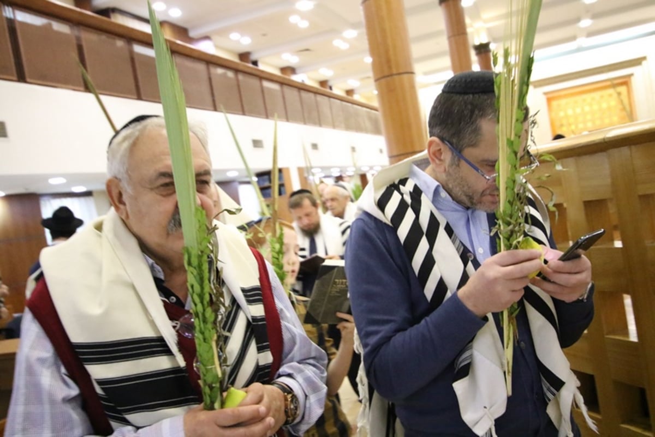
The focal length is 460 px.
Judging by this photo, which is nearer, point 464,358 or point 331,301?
point 464,358

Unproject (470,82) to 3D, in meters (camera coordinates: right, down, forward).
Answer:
(0.35, -0.33, 1.13)

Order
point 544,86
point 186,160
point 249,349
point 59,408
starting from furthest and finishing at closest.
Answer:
point 544,86 → point 249,349 → point 59,408 → point 186,160

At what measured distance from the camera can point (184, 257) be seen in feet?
2.44

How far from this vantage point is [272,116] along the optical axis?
11.2 metres

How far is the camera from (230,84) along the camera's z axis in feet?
31.5

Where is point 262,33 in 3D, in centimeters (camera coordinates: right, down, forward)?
(-170, -487, 1220)

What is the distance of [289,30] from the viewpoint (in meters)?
12.2

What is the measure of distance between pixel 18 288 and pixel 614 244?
8275 millimetres

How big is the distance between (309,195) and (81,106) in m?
4.29

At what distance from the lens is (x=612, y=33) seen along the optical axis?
603 inches

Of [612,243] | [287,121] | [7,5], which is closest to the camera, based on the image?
[612,243]

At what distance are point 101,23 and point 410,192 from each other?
7.03 m

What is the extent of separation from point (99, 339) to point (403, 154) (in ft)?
10.1

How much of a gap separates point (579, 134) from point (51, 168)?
20.3ft

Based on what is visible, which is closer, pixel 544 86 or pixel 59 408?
pixel 59 408

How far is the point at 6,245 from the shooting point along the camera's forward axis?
24.3ft

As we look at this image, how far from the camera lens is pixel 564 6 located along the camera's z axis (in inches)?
483

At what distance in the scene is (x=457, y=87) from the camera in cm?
115

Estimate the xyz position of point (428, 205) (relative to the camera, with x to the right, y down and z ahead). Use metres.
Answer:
(0.26, -0.03, 1.21)

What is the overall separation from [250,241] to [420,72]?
56.6 ft

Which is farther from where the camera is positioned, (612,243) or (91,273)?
(612,243)

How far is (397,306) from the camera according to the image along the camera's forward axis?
3.69 ft
